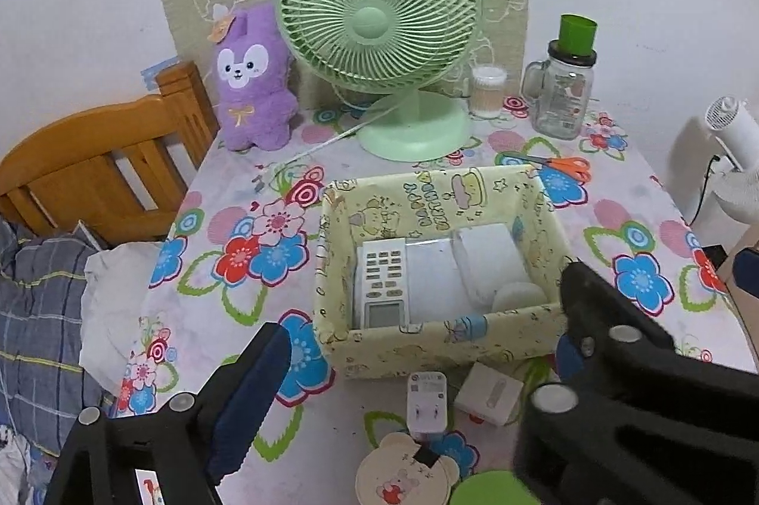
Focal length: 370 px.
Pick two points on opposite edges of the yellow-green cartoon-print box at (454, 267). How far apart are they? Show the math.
True size ≈ 19.4 cm
Edges: (315, 285), (568, 254)
Size in pixels = √((568 − 315)² + (285 − 254)²) = 255 px
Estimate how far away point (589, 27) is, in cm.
39.5
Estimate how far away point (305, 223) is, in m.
0.43
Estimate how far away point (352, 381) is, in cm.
30.0
